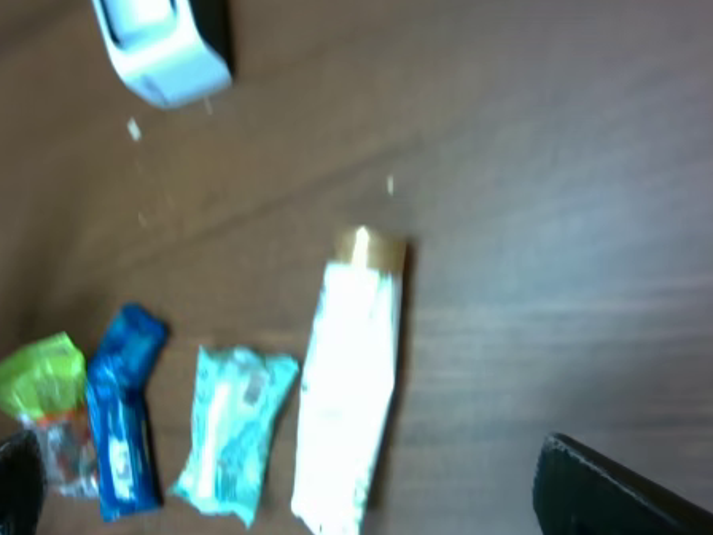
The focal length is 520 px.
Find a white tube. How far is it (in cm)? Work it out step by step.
Position in the image: (349, 371)
Edges: (302, 383), (389, 401)
Size in the image = sqrt((389 - 302)**2 + (401 - 383)**2) = 89 px
Physical size ~ 5.8 cm
Distance from the camera = focal length * physical size / size in the image = 520 * 5.8 / 89 = 33.9 cm
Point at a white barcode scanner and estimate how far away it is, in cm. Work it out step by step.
Position in the image: (161, 21)
Edges: (107, 47), (229, 47)
Size in the image = 229 - 107 = 122 px
Physical size ~ 10.0 cm
Distance from the camera = focal length * physical size / size in the image = 520 * 10.0 / 122 = 42.6 cm
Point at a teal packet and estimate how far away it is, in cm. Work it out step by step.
Position in the image: (244, 378)
Edges: (204, 513), (251, 353)
Size in the image = sqrt((251 - 204)**2 + (513 - 353)**2) = 167 px
Physical size ~ 12.4 cm
Distance from the camera = focal length * physical size / size in the image = 520 * 12.4 / 167 = 38.6 cm
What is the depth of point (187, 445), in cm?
43.8
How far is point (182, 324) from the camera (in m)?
0.451
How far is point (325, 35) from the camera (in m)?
0.398
